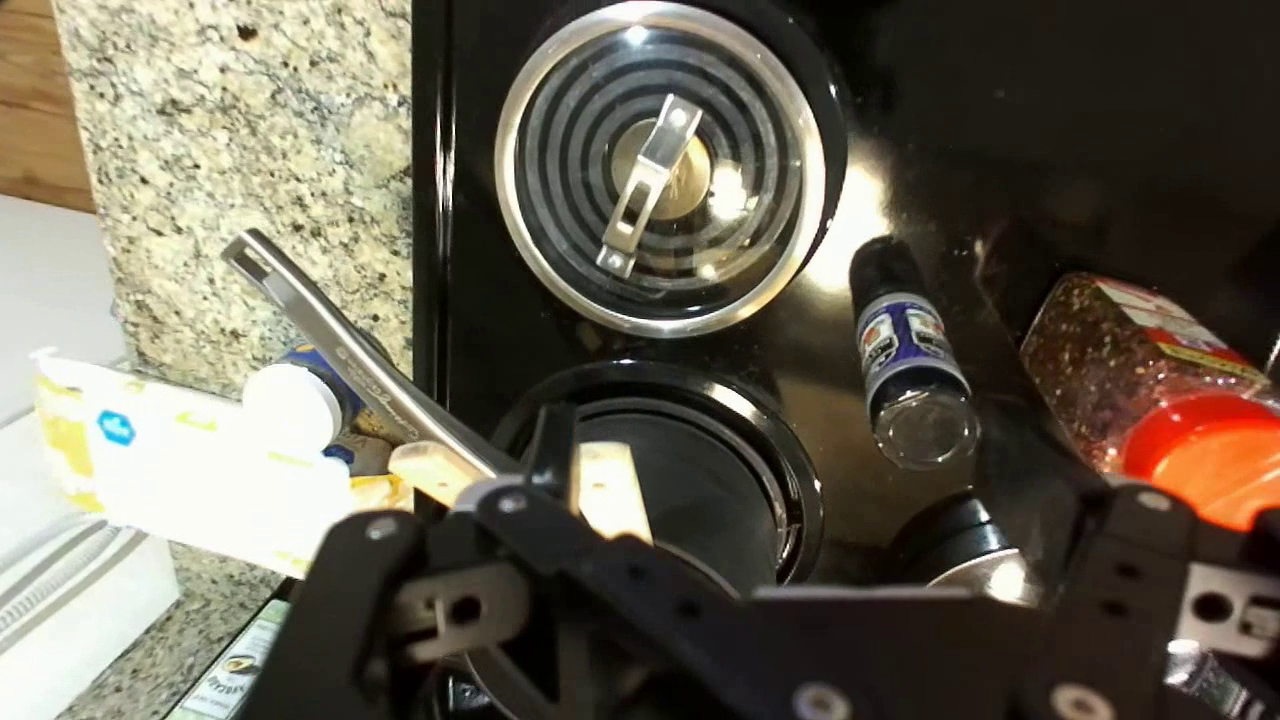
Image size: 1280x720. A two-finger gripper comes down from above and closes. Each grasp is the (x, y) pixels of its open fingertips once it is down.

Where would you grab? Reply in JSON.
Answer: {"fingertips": [[843, 411], [992, 378]]}

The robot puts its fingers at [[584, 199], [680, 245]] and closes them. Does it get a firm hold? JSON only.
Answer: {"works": true}

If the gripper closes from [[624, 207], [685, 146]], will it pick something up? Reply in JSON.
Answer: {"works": false, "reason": "too_narrow"}

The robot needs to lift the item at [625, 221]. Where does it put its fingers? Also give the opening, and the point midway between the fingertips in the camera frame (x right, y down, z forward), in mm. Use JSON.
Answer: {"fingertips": [[622, 155], [690, 188]], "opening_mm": 39, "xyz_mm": [6, -98, 376]}

